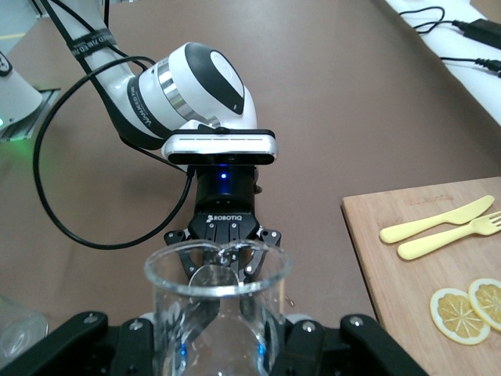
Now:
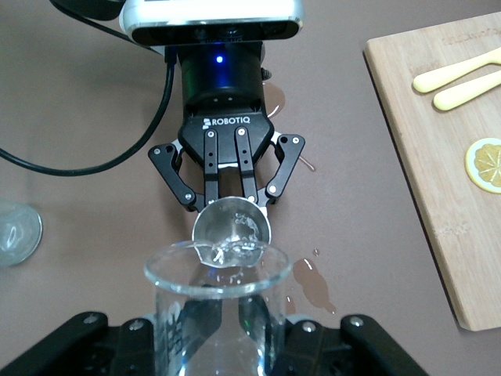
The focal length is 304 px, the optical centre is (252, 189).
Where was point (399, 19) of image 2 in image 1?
[370, 182]
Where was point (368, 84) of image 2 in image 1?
[344, 232]
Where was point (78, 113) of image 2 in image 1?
[106, 239]
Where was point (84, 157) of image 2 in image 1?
[101, 276]
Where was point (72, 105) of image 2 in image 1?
[103, 231]
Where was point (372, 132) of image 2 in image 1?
[346, 274]
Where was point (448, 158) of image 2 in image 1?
[414, 304]
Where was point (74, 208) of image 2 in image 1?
hidden
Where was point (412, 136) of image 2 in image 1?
[379, 281]
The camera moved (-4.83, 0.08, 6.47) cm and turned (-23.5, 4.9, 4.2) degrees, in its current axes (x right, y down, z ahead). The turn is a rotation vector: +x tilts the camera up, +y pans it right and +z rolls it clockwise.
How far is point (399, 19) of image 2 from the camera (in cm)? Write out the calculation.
Match in image 1: (370, 182)
Lens distortion: small
Corrected for the turn = (370, 182) rotated by (23.5, -4.9, -4.2) degrees = (346, 42)
Parallax in x = 346 − 399 = -53 px
Pixels from centre = 346 − 252 = 94 px
Depth = (focal length × move right − pixels from centre × move ahead) / parallax = (304 × (-4.83) − 94 × 6.47) / (-53) = (-1468.32 − 608.18) / (-53) = -2076.5 / (-53) = 39.2 cm
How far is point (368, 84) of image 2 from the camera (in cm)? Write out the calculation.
Match in image 1: (344, 232)
Lens distortion: small
Corrected for the turn = (344, 232) rotated by (23.5, -4.9, -4.2) degrees = (317, 99)
Parallax in x = 317 − 368 = -51 px
Pixels from centre = 317 − 252 = 65 px
Depth = (focal length × move right − pixels from centre × move ahead) / parallax = (304 × (-4.83) − 65 × 6.47) / (-51) = (-1468.32 − 420.55) / (-51) = -1888.87 / (-51) = 37.0 cm
